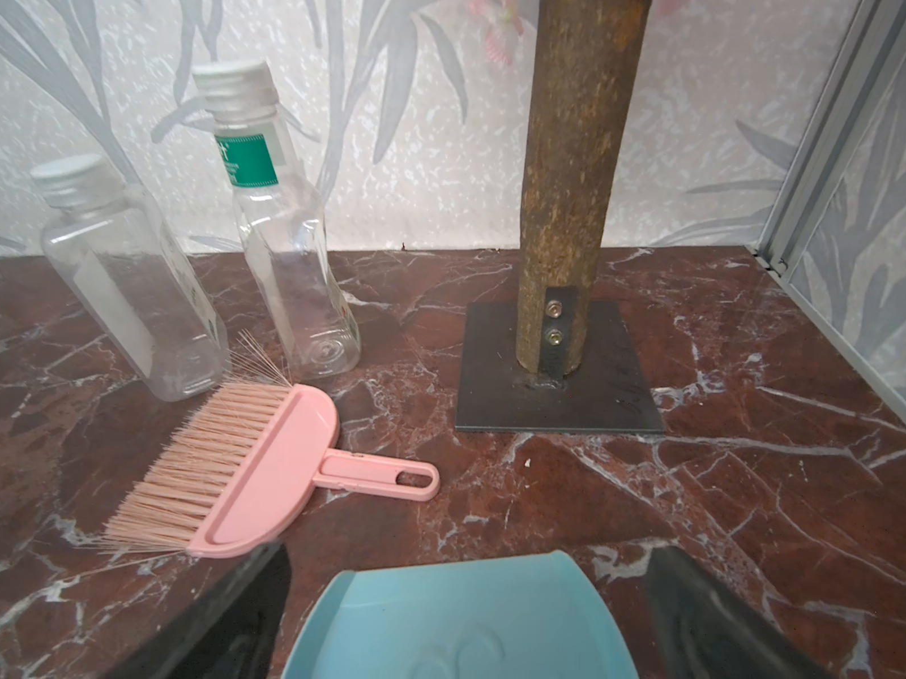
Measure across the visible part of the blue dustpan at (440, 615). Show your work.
Physical size ≈ 14.4 cm
Opposite edges: (310, 615), (610, 615)
Size in the image = 610 − 310 = 300 px
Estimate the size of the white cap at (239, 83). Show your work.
Physical size ≈ 4.0 cm
Opposite edges: (198, 91), (272, 78)
Size in the image = √((272 − 198)² + (91 − 78)²) = 75 px
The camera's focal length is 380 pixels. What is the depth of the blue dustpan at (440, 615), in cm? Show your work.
Depth = focal length × physical size / size in the image = 380 × 14.4 / 300 = 18.2 cm
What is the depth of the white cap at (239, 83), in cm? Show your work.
Depth = focal length × physical size / size in the image = 380 × 4.0 / 75 = 20.3 cm
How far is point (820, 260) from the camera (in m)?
0.415
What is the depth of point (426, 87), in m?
0.416
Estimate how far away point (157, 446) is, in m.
0.283
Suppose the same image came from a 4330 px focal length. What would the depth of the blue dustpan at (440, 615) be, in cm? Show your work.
Depth = focal length × physical size / size in the image = 4330 × 14.4 / 300 = 207.8 cm
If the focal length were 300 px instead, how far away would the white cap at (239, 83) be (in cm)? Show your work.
Depth = focal length × physical size / size in the image = 300 × 4.0 / 75 = 16.0 cm
